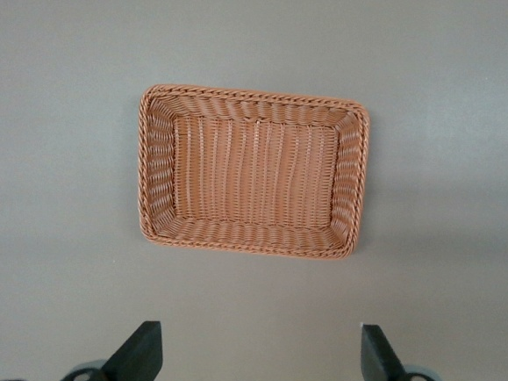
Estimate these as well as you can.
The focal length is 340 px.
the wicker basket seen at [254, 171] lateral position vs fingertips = Left by 3.9 centimeters
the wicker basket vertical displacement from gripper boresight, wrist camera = Up by 9.8 centimeters
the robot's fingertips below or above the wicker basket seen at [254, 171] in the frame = Below
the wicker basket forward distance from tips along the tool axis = 41.8 centimeters
